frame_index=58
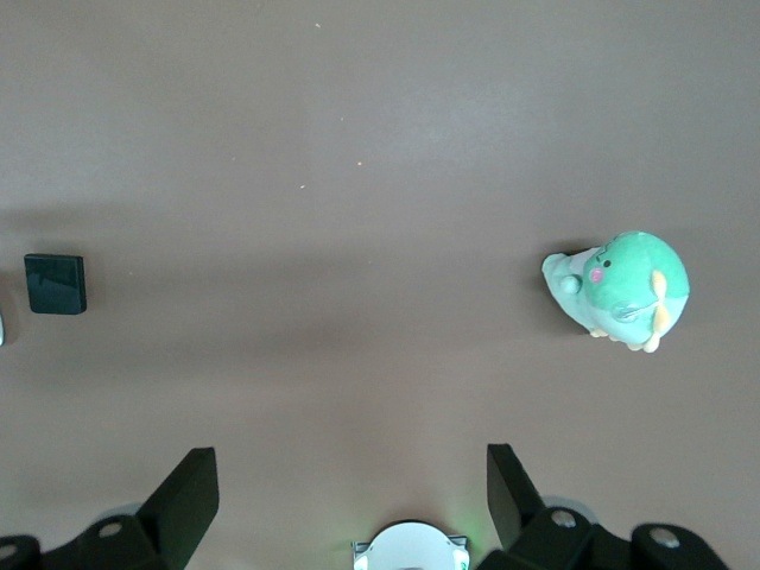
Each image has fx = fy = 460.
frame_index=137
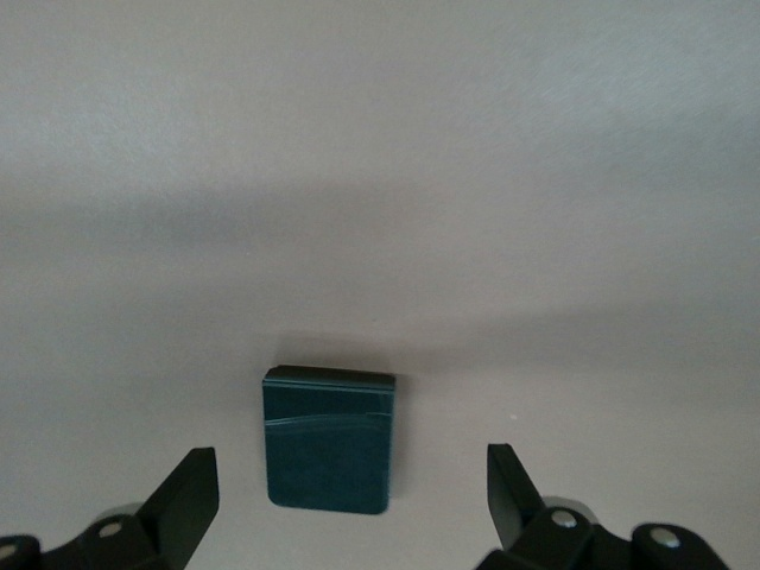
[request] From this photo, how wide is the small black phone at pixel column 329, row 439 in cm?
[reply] About 6.8 cm.
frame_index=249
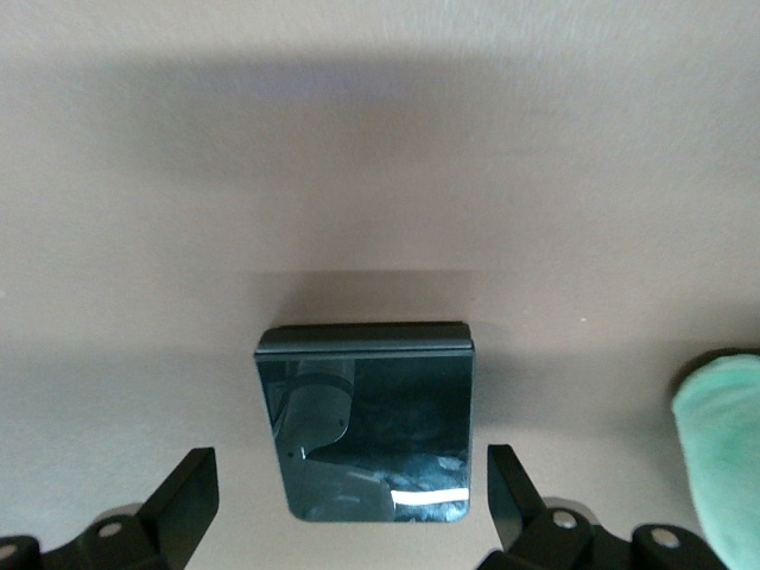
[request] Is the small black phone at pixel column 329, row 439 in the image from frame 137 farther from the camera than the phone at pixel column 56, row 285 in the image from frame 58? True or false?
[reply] False.
